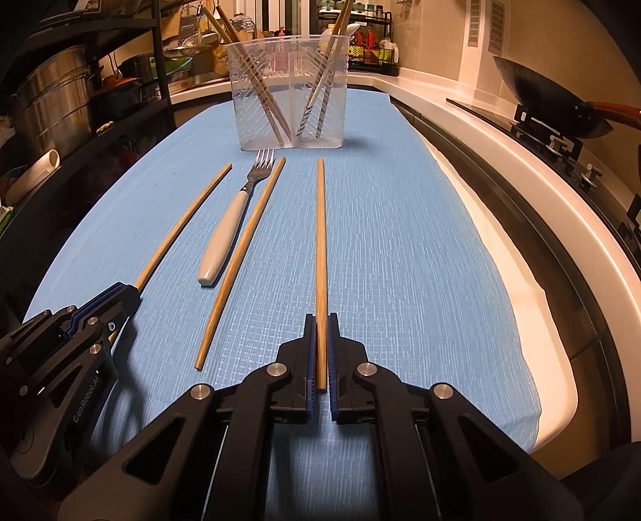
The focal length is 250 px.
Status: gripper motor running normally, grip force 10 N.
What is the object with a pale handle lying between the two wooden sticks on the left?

It is a fork.

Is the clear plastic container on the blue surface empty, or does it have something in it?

It has something in it

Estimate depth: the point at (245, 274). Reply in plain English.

15.5 centimeters or so.

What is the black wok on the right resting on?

The wok is resting on the gas stove.

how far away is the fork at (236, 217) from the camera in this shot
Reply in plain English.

18.3 centimeters or so.

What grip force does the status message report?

The reported grip force is 10 N.

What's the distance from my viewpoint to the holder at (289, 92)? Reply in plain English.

Roughly 24.8 centimeters.

